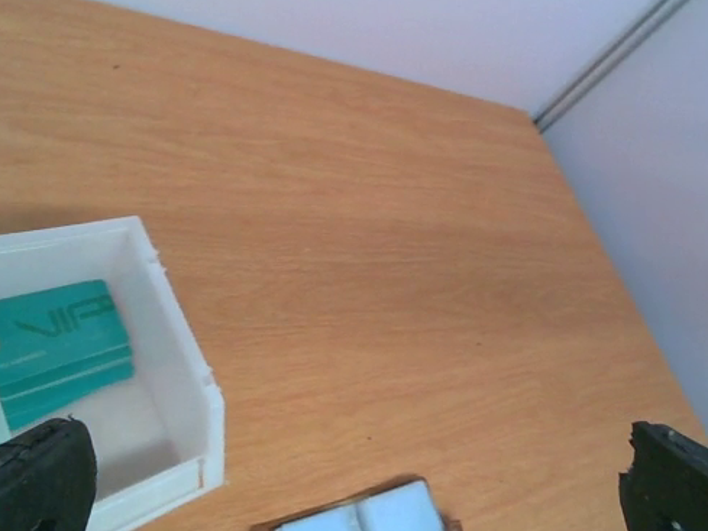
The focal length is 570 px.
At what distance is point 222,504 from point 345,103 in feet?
1.632

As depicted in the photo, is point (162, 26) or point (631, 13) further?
point (631, 13)

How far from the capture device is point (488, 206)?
0.757m

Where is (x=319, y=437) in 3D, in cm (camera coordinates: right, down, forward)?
(-2.8, 13.6, 45.2)

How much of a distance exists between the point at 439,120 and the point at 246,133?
32.7 cm

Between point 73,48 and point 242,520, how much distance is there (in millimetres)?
450

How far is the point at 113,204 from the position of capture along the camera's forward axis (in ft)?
1.530

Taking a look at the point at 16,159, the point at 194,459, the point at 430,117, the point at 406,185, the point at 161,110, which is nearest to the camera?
the point at 194,459

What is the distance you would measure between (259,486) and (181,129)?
1.111 feet

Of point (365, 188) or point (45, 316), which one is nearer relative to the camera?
point (45, 316)

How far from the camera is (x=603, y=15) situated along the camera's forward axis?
0.821 meters

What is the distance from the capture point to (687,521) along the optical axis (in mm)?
76

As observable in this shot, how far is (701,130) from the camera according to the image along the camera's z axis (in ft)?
2.585

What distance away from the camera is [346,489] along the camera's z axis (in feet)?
1.448

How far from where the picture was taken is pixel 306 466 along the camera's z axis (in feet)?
1.425

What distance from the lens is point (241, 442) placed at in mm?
418

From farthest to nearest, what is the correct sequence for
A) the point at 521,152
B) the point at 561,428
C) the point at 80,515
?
1. the point at 521,152
2. the point at 561,428
3. the point at 80,515

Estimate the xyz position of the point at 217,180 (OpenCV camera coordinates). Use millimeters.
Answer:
(-130, -82, 538)

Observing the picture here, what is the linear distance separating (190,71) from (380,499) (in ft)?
1.517

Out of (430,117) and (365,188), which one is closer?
(365,188)

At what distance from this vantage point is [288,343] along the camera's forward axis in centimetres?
48.3

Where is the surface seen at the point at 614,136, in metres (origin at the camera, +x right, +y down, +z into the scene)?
(0.414, -0.205, 0.893)

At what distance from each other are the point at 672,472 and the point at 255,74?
64.5cm
